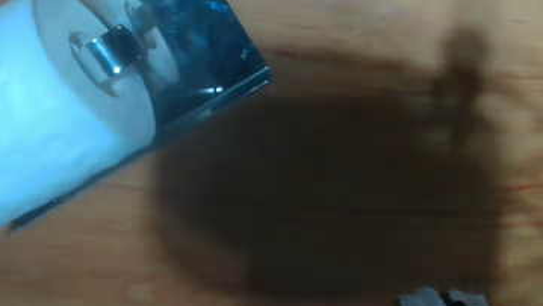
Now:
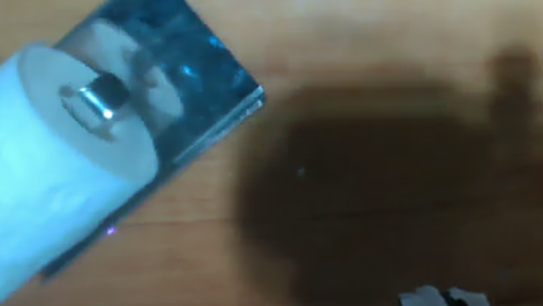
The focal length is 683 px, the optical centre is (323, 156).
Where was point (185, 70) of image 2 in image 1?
[192, 35]
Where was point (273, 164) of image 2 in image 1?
[266, 143]
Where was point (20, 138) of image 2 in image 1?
[25, 79]
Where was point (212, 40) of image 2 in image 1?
[225, 9]
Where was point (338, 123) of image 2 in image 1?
[338, 112]
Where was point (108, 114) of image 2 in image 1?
[116, 69]
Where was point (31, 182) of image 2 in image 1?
[29, 126]
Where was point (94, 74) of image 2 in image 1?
[103, 26]
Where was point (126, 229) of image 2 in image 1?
[105, 188]
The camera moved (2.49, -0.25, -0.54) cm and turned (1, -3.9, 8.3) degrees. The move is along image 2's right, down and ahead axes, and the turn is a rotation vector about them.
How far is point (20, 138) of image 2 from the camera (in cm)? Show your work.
Same point in image 1: (25, 79)
Lens distortion: small
Without the rotation = (25, 79) rotated by (-1, 3.9, -8.3) degrees = (72, 132)
Shift in x = 72 - 20 = 52 px
Pixels from centre = 72 - 323 = -251 px
Depth = (focal length * move right - pixels from centre * move ahead) / shift = (683 * 2.49 - (-251) * (-0.54)) / 52 = (1700.67 - 135.54) / 52 = 1565.13 / 52 = 30.1 cm
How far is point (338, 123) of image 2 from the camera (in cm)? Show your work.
Same point in image 1: (338, 112)
Lens distortion: small
Without the rotation = (338, 112) rotated by (-1, 3.9, -8.3) degrees = (379, 119)
Shift in x = 379 - 338 = 41 px
Pixels from centre = 379 - 323 = 56 px
Depth = (focal length * move right - pixels from centre * move ahead) / shift = (683 * 2.49 - 56 * (-0.54)) / 41 = (1700.67 - (-30.24)) / 41 = 1730.91 / 41 = 42.2 cm
